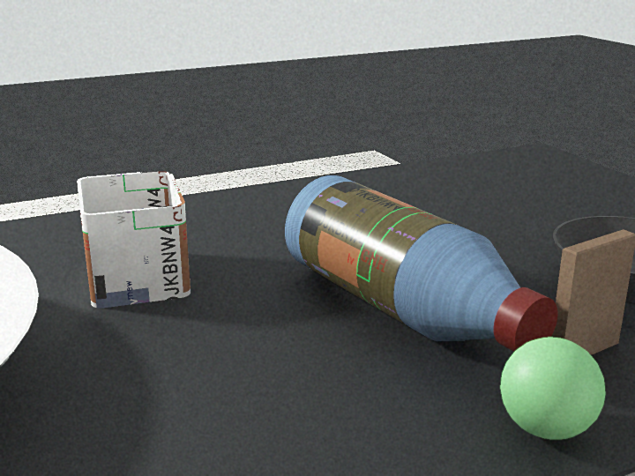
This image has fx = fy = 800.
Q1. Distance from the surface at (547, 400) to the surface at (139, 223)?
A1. 237 mm

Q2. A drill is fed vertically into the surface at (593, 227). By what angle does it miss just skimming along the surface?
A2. 29°

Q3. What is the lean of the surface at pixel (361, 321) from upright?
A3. 90°

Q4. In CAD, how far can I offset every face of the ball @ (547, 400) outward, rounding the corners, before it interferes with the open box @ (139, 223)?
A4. 196 mm

